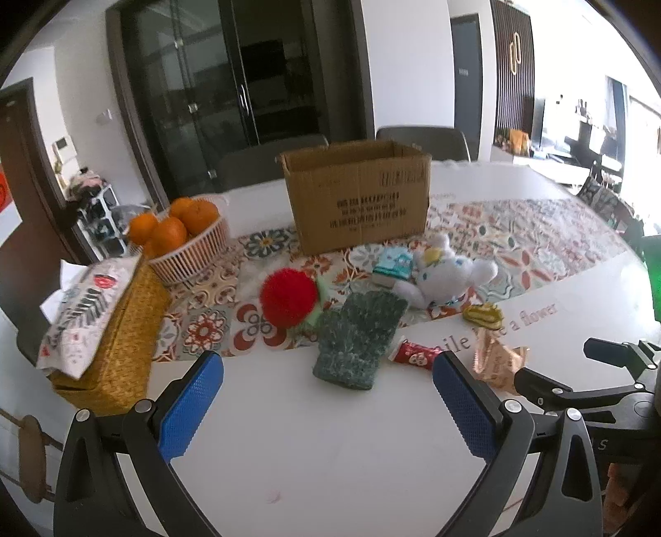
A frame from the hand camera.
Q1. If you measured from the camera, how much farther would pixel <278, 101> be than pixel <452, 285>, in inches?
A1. 43.6 inches

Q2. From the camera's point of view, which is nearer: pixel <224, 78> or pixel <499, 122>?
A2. pixel <224, 78>

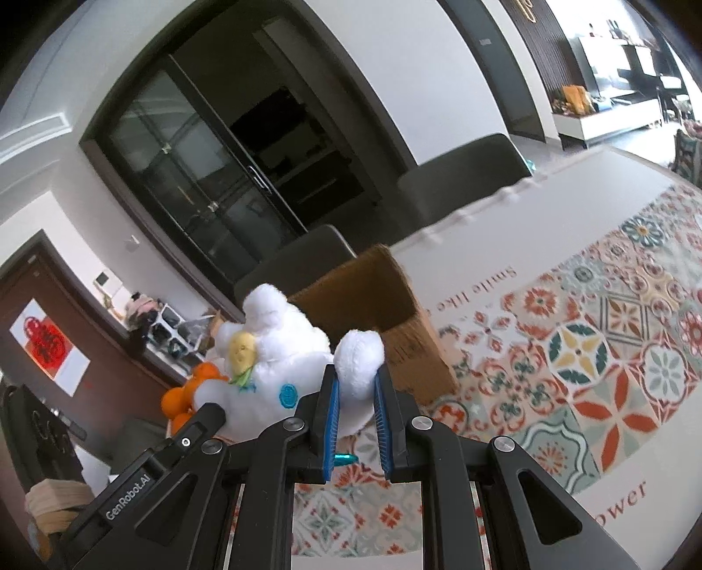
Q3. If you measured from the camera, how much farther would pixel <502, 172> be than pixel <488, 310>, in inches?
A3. 8.0 inches

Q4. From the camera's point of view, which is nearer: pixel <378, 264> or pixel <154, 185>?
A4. pixel <378, 264>

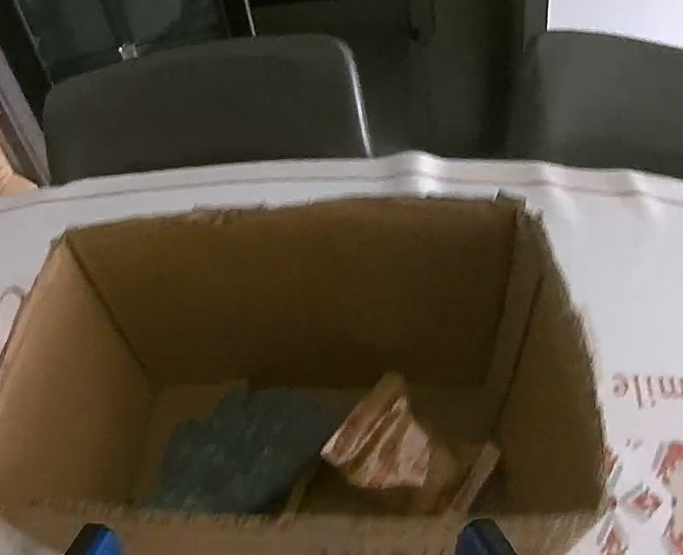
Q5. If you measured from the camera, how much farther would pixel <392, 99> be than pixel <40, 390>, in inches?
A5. 72.0 inches

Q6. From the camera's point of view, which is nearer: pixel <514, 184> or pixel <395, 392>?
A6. pixel <395, 392>

